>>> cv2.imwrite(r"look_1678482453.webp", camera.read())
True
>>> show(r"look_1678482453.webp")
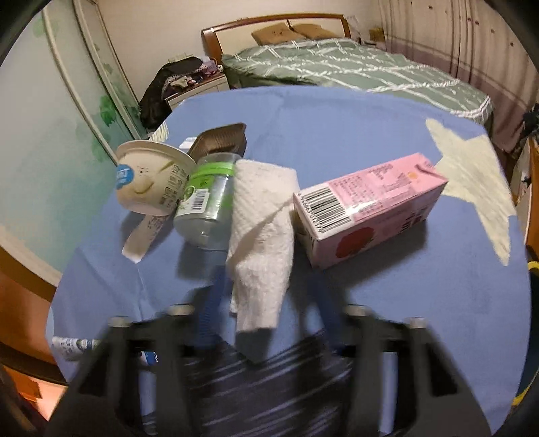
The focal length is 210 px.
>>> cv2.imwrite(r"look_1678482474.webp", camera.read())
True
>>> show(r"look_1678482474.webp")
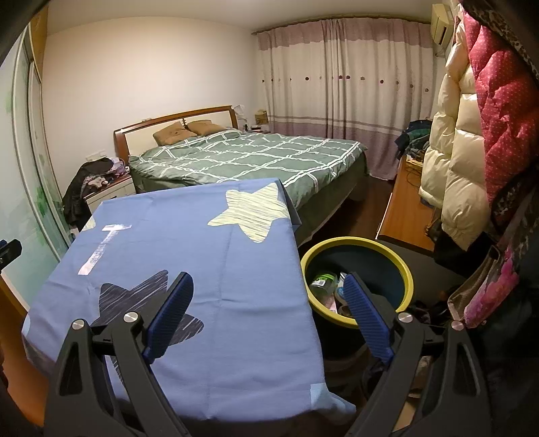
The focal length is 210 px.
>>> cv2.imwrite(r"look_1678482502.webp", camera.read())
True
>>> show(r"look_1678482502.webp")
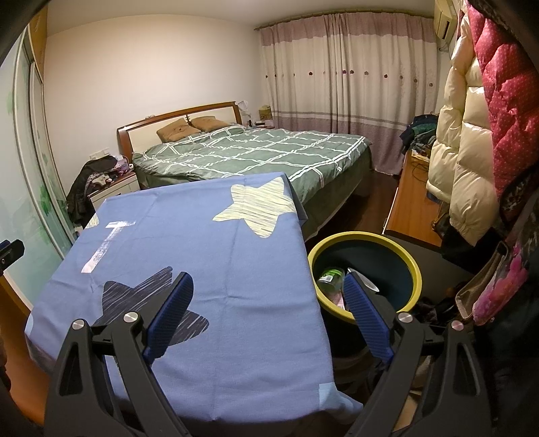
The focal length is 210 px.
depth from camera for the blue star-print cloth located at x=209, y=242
378 mm
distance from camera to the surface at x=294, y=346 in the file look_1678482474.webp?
208 mm
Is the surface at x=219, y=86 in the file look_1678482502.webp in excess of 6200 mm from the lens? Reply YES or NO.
NO
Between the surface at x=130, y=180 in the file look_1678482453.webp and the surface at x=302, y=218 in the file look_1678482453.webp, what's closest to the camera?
the surface at x=302, y=218 in the file look_1678482453.webp
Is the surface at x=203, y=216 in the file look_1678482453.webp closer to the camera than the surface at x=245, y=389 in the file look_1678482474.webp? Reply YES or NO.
YES
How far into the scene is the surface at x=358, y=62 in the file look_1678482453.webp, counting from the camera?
1064 mm
